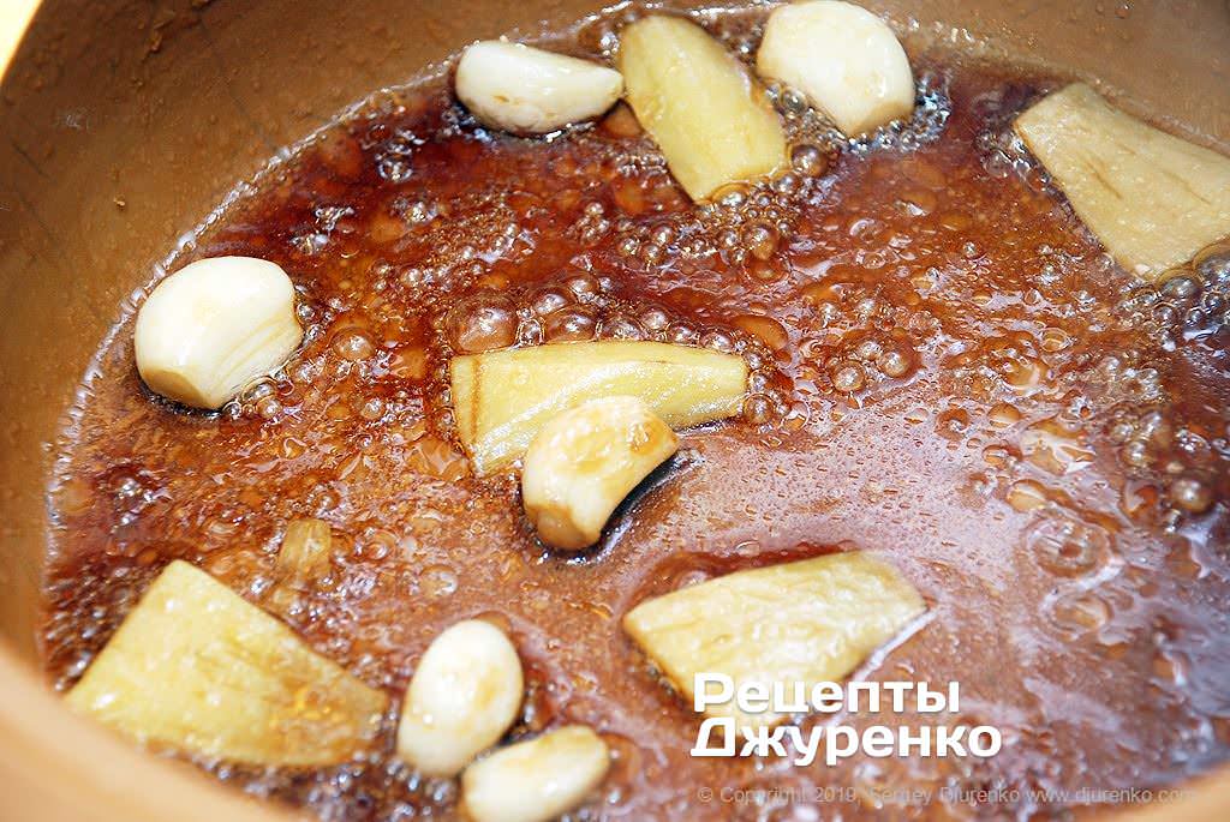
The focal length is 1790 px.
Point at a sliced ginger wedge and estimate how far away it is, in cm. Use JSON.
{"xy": [225, 679], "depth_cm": 23.5}
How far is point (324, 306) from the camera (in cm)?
27.9
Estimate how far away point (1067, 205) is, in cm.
28.7
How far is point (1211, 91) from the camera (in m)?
0.30
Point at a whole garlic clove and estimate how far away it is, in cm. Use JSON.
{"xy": [215, 329], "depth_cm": 26.0}
